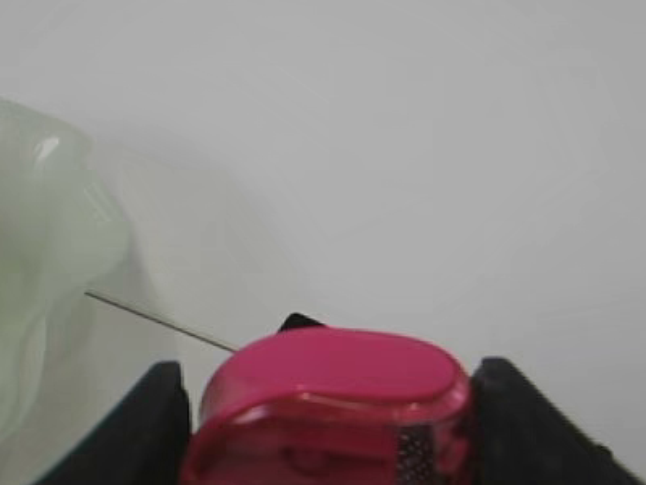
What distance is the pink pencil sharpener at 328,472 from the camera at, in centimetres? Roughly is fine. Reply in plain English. The z-distance from the camera to the pink pencil sharpener at 328,472 is 10 centimetres.
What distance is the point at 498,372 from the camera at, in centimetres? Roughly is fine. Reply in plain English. From the lens, the point at 498,372 is about 11 centimetres away.
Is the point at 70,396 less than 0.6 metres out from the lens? yes
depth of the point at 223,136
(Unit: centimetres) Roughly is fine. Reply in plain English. The camera is separated from the point at 223,136 by 41 centimetres.
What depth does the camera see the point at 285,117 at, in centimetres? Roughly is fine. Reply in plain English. Seen from the camera, the point at 285,117 lies at a depth of 42 centimetres.
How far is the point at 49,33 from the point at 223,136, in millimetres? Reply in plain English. A straight line from the point at 49,33 to the point at 223,136 would be 165 millimetres long.
